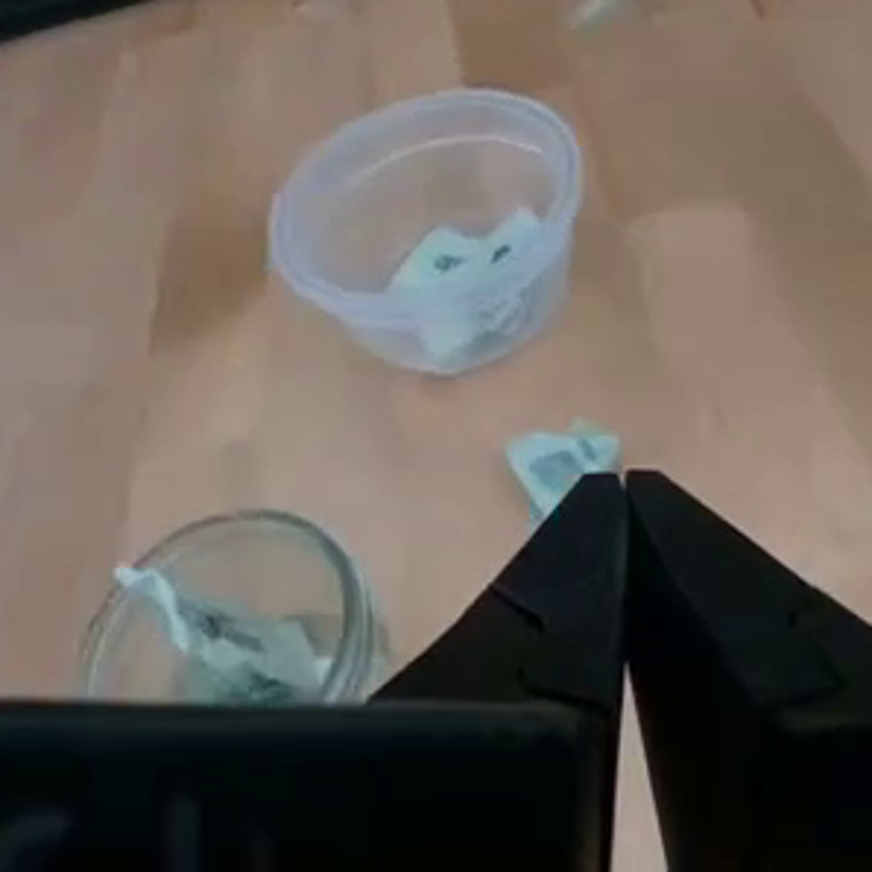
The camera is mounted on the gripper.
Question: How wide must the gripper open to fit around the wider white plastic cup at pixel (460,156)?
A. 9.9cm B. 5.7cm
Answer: A

